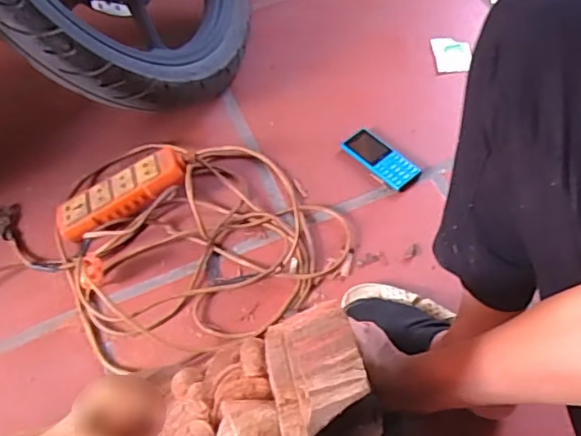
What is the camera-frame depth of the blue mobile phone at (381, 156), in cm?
86.1
